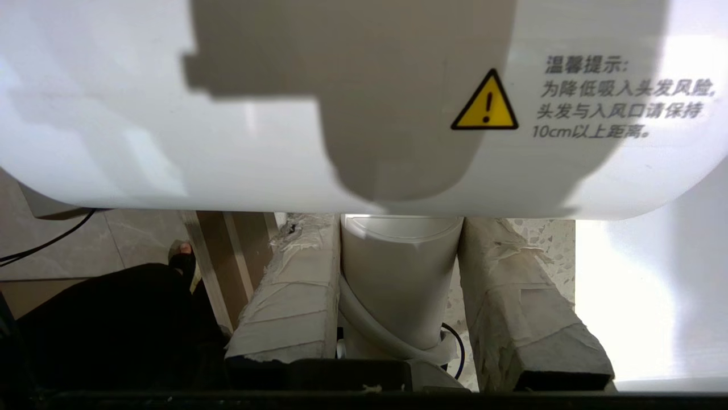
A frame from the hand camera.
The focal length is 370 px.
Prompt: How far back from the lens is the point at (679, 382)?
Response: The depth is 296 mm.

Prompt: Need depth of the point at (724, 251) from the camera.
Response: Its depth is about 271 mm.

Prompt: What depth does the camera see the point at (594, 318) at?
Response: Around 300 mm.

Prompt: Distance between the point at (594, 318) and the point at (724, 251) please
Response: Approximately 103 mm.

